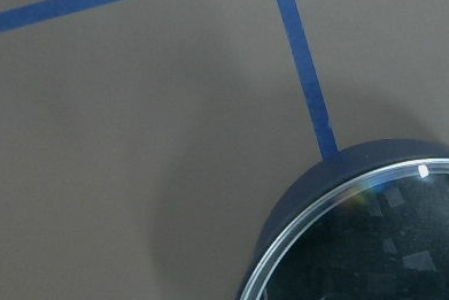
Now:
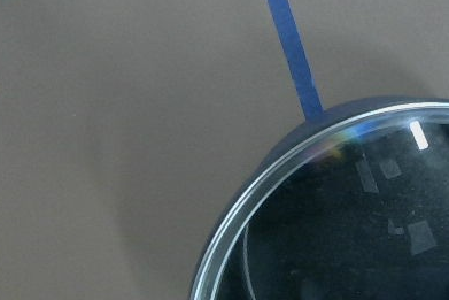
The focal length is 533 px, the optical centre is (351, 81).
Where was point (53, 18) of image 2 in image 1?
[99, 63]
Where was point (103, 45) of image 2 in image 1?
[144, 88]
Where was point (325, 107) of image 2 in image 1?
[340, 148]
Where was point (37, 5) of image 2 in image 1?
[85, 50]
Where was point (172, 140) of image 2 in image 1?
[202, 174]
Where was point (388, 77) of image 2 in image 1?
[397, 121]
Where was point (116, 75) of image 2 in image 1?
[154, 115]
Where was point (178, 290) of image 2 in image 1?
out of view
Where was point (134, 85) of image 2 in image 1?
[170, 124]
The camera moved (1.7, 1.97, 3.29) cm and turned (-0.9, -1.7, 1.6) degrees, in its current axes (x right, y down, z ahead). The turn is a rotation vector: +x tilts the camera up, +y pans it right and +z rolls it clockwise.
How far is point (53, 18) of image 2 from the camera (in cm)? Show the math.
Same point in image 1: (99, 63)
Lens distortion: small
With the camera's turn undone = (99, 63) rotated by (0.9, 1.7, -1.6) degrees = (117, 62)
Disparity in x = 117 − 53 = 64 px
Pixels from centre = 117 − 351 = -234 px
Depth = (focal length × move right − pixels from centre × move ahead) / disparity = (533 × 1.7 − (-234) × 3.29) / 64 = (906.1 − (-769.86)) / 64 = 1675.96 / 64 = 26.2 cm
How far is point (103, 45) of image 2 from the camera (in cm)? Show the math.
Same point in image 1: (144, 88)
Lens distortion: small
With the camera's turn undone = (144, 88) rotated by (0.9, 1.7, -1.6) degrees = (162, 85)
Disparity in x = 162 − 103 = 59 px
Pixels from centre = 162 − 351 = -189 px
Depth = (focal length × move right − pixels from centre × move ahead) / disparity = (533 × 1.7 − (-189) × 3.29) / 59 = (906.1 − (-621.81)) / 59 = 1527.91 / 59 = 25.9 cm
